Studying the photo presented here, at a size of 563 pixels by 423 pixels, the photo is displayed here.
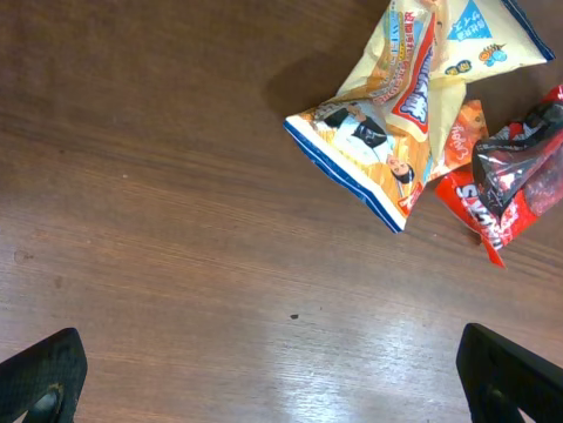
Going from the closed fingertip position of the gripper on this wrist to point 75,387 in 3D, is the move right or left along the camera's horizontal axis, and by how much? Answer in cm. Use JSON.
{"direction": "left", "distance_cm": 4.8}

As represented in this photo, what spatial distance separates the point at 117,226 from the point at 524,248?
424 mm

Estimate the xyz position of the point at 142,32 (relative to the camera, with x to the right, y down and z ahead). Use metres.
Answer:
(-0.110, -0.141, 0.297)

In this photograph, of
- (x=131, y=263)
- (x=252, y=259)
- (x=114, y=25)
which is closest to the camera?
(x=114, y=25)

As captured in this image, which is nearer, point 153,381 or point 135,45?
point 135,45

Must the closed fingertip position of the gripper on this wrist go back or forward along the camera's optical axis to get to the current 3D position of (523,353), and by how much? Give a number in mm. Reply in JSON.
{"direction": "back", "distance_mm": 19}

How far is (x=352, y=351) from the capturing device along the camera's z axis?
0.401 m

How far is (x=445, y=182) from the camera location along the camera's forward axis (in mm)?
357

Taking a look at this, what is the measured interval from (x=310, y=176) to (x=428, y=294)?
0.612 ft

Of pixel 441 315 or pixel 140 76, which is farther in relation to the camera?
pixel 441 315

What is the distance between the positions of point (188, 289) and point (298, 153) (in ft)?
0.524

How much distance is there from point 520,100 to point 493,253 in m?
0.157

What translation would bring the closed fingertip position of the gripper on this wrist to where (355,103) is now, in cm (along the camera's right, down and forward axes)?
(6.2, -11.9, 21.0)

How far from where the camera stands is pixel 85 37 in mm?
289

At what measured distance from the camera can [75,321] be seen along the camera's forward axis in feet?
1.082

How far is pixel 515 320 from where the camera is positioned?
0.443m

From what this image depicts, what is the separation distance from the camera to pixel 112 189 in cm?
31.5

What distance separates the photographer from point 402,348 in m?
0.415

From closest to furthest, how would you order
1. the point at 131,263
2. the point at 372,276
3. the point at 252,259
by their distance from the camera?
the point at 131,263 → the point at 252,259 → the point at 372,276

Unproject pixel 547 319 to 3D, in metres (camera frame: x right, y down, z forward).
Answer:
(0.316, 0.128, 0.454)

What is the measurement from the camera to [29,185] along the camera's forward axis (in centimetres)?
30.0

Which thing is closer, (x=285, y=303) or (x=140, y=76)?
(x=140, y=76)

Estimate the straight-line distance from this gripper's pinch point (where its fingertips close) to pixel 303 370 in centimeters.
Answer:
32.5

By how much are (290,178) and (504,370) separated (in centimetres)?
28.1

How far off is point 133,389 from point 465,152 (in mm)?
379

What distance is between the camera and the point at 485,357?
8.5cm

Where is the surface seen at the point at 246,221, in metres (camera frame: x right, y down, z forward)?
(-0.032, 0.009, 0.347)
